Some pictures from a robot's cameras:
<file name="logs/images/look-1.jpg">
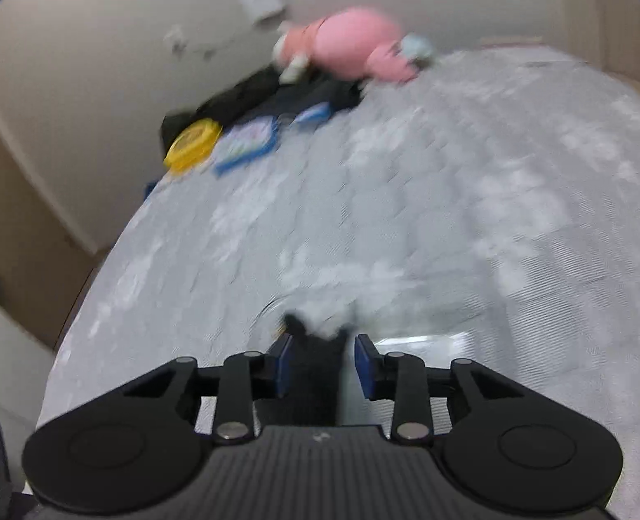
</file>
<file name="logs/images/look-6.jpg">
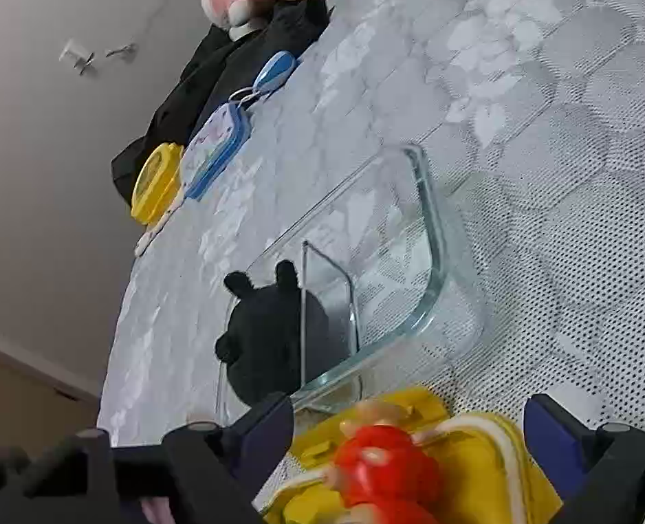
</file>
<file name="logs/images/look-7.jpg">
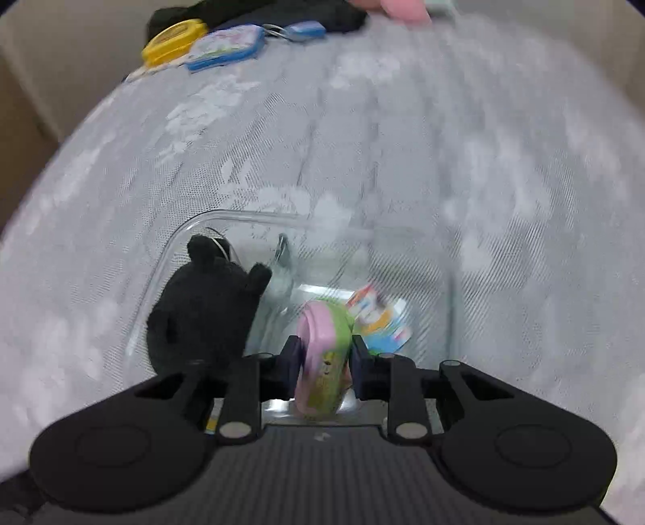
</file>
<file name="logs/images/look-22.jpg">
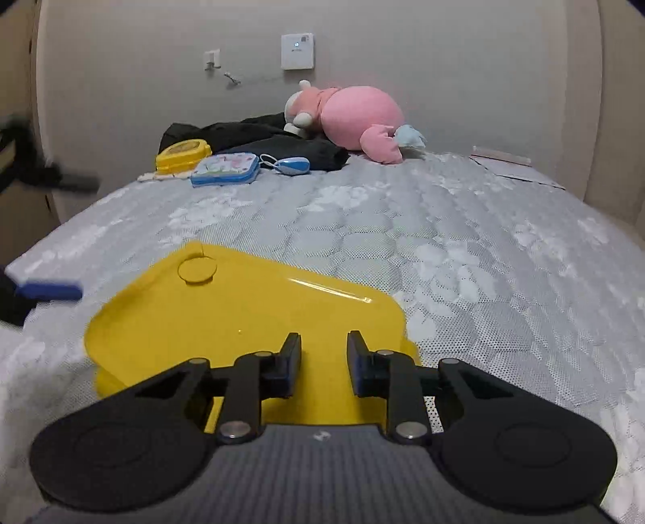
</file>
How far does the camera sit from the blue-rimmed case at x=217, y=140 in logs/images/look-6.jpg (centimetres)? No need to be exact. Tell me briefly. Somewhere near 78 cm.
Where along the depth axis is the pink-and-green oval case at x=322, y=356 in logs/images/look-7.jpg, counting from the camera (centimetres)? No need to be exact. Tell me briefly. The camera is 12 cm from the pink-and-green oval case at x=322, y=356 in logs/images/look-7.jpg.
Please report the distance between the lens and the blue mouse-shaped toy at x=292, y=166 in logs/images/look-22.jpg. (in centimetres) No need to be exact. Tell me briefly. Maybe 66 cm.
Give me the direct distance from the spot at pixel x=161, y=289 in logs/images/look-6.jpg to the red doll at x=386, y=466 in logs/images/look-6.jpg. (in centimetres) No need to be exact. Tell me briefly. Estimated: 62 cm.
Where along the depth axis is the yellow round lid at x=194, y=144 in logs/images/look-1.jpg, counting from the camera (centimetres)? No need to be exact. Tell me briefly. Maybe 69 cm.
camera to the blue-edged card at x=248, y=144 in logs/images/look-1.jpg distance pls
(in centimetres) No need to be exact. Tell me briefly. Roughly 60 cm from the viewpoint.
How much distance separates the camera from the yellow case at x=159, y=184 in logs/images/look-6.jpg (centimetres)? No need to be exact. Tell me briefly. Close to 92 cm.
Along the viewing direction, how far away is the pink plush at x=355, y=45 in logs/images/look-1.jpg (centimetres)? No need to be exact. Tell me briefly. Estimated at 68 cm.
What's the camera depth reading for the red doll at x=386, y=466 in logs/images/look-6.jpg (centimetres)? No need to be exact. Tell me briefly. Close to 21 cm.
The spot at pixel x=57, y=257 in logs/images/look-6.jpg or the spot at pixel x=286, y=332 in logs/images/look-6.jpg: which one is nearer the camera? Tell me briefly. The spot at pixel x=286, y=332 in logs/images/look-6.jpg is closest.
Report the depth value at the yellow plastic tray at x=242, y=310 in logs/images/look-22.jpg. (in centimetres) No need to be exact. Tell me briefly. Maybe 18 cm.
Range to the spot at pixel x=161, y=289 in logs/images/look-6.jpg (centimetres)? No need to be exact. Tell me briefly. Looks like 76 cm.
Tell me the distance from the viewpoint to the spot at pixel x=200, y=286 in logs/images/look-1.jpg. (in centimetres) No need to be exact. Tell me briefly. 39 cm from the camera.
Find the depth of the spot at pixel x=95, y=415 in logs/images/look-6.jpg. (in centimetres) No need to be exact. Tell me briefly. The spot at pixel x=95, y=415 in logs/images/look-6.jpg sits about 228 cm away.
